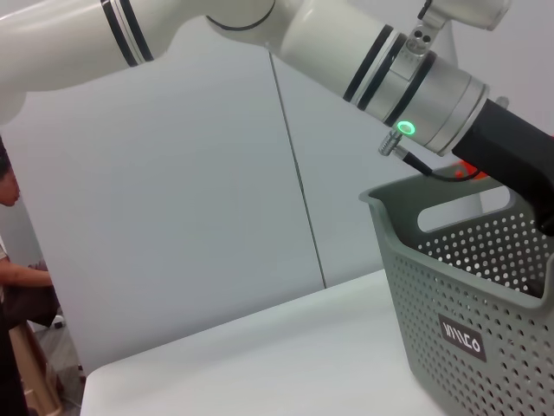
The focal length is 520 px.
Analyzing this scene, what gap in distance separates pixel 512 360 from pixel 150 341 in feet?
1.936

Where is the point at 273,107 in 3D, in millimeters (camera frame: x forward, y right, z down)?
(801, -13, -158)

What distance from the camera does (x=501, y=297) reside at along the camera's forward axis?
31.5cm

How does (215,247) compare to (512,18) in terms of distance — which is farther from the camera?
(215,247)

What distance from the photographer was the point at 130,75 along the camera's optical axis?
0.742 m

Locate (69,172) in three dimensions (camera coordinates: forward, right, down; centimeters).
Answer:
(74.4, -29.9, -5.3)

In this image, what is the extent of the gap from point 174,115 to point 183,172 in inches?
3.32

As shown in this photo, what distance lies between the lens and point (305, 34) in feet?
1.164

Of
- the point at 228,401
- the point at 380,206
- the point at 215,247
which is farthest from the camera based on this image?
the point at 215,247

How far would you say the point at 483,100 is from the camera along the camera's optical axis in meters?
0.361

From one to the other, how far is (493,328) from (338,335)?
0.341 m

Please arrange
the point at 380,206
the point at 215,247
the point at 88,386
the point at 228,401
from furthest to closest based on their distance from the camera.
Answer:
the point at 215,247 > the point at 88,386 > the point at 228,401 > the point at 380,206

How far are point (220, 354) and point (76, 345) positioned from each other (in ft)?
0.778

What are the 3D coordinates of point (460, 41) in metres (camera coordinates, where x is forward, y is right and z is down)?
(0.813, 0.275, -0.260)

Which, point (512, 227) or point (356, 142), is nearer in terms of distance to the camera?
point (512, 227)

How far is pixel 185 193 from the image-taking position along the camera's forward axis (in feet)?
2.592

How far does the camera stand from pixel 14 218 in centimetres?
277.1

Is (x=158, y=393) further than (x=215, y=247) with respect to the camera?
No

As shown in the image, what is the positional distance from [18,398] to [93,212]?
28.0 cm

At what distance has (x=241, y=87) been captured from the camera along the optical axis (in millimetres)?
783

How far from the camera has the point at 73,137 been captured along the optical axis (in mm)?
738

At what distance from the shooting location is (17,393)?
0.746m

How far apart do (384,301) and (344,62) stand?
0.460 m
